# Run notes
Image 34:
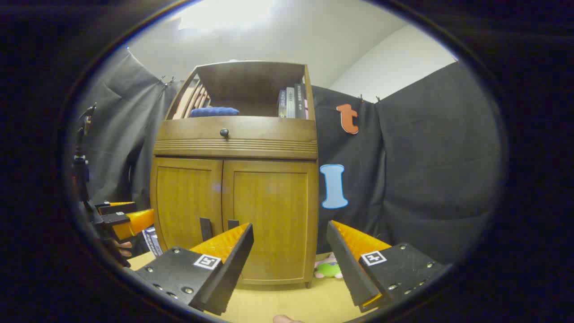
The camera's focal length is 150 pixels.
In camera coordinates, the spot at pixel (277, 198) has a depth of 38.4 cm.
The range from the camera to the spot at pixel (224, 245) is 9.6 cm.
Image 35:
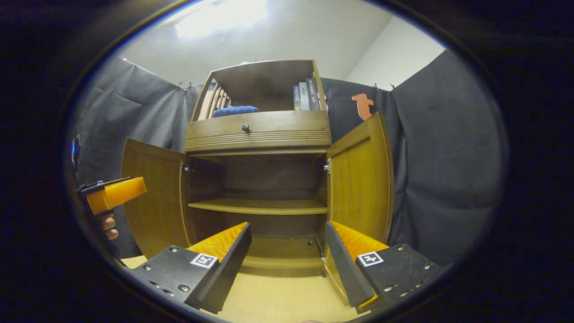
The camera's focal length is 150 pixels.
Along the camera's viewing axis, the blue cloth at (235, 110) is 49.9 cm out.
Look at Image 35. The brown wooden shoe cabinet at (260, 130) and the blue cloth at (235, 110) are 16.0 cm apart.
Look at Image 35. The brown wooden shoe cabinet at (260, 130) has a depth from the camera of 46.4 cm.
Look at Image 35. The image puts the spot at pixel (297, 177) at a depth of 77.2 cm.
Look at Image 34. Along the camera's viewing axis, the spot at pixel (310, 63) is 148.5 cm out.
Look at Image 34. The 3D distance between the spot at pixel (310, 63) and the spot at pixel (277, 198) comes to 204.1 cm.
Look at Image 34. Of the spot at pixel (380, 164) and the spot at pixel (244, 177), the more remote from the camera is the spot at pixel (380, 164).
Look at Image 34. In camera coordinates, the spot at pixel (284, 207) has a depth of 38.1 cm.
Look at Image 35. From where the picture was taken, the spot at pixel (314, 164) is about 76.8 cm away.
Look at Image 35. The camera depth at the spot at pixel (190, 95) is 79.9 cm.
